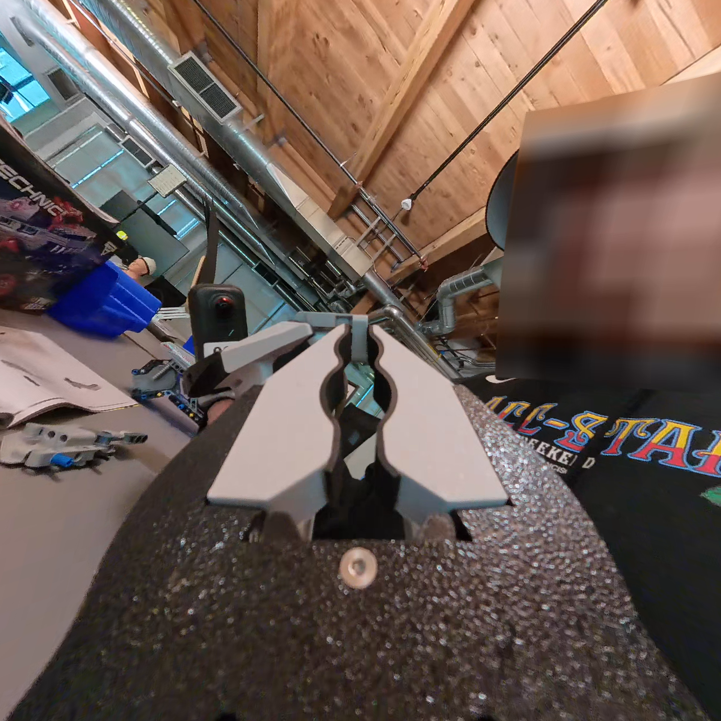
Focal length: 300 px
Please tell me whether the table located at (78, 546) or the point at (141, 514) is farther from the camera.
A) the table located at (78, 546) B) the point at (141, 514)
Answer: A
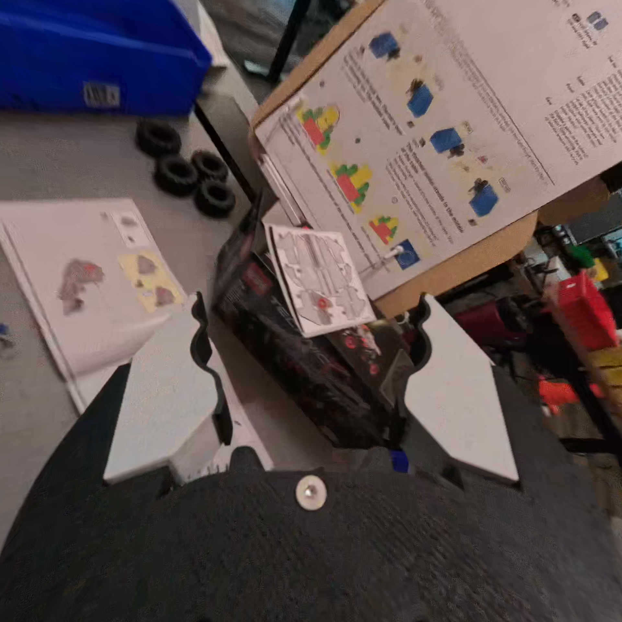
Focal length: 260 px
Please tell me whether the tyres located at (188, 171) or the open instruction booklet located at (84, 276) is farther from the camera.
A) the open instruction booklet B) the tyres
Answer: B
